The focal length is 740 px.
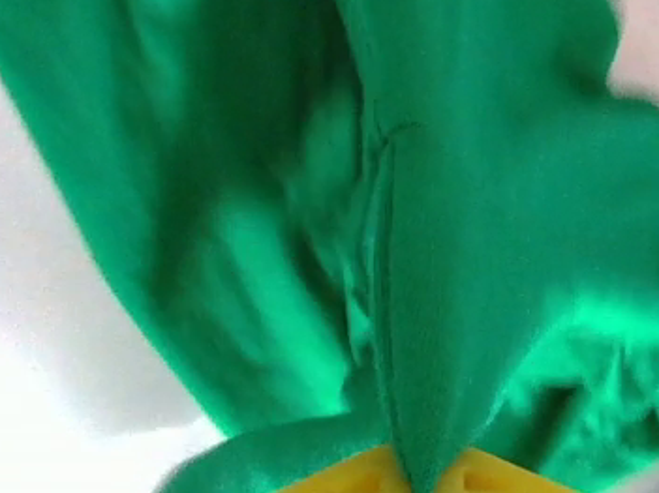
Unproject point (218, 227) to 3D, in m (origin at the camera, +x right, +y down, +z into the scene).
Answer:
(-0.036, -0.007, 0.252)

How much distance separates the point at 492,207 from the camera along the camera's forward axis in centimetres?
26.7

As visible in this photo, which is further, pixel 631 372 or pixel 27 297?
pixel 631 372

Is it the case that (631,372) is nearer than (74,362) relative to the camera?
No

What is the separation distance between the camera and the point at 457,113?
0.858ft

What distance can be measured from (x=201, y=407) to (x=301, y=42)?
13.2cm

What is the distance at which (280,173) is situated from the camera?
257 mm

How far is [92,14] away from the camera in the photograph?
230 millimetres

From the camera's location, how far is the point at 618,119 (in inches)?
12.28

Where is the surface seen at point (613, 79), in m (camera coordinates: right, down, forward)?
(0.133, -0.079, 0.332)

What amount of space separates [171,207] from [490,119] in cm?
12.1

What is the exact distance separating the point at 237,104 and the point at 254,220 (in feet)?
0.130

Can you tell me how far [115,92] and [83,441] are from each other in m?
0.114

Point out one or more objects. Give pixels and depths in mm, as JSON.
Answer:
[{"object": "shirt", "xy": [449, 137], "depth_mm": 257}]

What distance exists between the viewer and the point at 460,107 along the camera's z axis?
264mm

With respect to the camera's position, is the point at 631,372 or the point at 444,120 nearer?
the point at 444,120

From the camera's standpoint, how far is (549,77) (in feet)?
0.981

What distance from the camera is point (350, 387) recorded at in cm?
27.2
